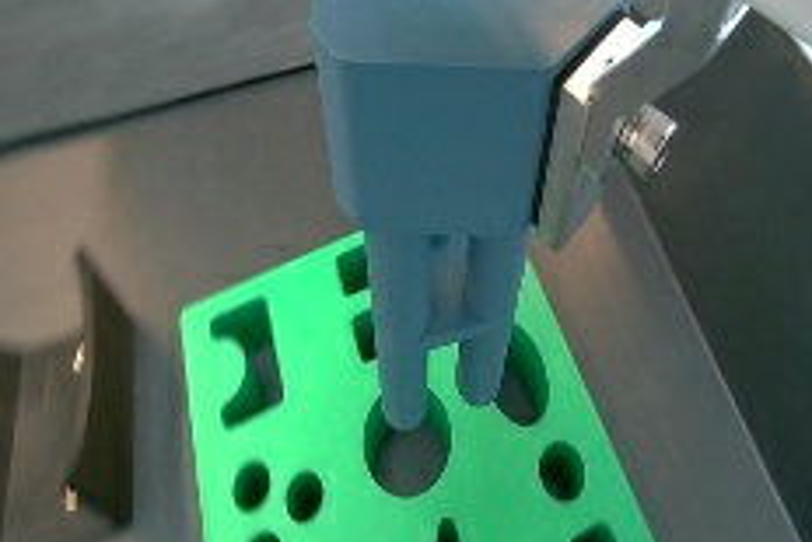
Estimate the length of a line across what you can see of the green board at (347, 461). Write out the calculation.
Real span ≈ 23.7 cm
Opposite edges: (201, 478), (604, 433)
Apparent span = sqrt((604 - 201)^2 + (478 - 433)^2) = 406 px
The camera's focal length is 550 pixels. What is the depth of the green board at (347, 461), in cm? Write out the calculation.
Depth = focal length * real span / apparent span = 550 * 23.7 / 406 = 32.1 cm
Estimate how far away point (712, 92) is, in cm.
38.5
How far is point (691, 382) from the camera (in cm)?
38.7
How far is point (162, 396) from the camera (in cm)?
39.0
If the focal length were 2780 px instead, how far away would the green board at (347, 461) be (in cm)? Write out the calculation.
Depth = focal length * real span / apparent span = 2780 * 23.7 / 406 = 162.3 cm
